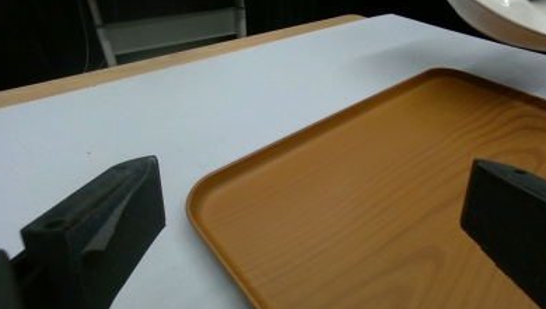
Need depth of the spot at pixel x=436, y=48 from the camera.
47.7 cm
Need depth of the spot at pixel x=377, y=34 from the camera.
53.3 cm
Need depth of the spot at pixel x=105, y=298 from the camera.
6.3 cm
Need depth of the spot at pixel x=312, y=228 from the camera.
20.6 cm
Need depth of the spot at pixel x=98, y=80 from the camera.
40.9 cm
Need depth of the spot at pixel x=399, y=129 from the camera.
29.8 cm
